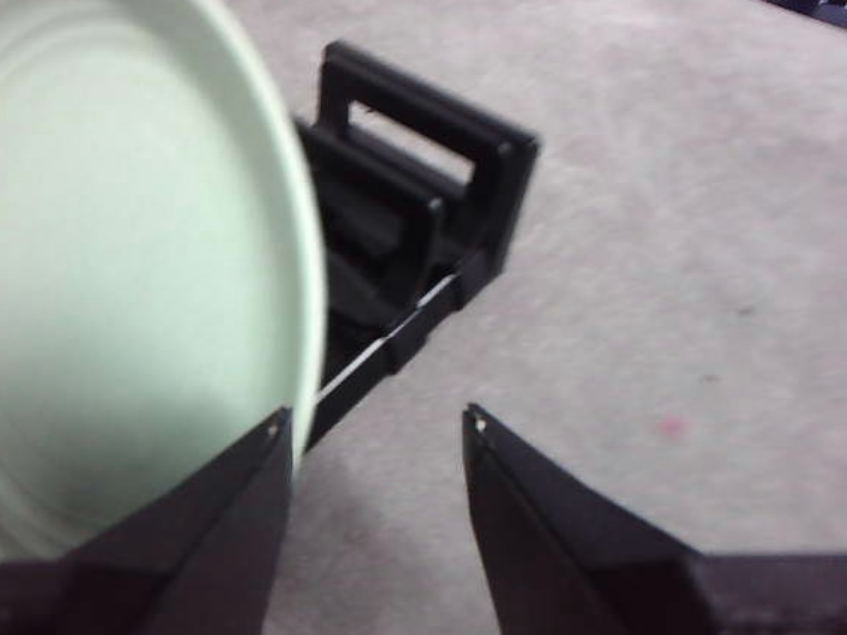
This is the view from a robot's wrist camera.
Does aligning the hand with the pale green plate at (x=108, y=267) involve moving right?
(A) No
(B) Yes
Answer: A
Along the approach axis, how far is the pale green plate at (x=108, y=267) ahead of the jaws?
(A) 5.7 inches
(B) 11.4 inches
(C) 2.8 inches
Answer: C
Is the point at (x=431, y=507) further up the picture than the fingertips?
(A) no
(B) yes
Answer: A
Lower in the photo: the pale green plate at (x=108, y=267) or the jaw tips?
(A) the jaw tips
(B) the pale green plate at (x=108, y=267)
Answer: A
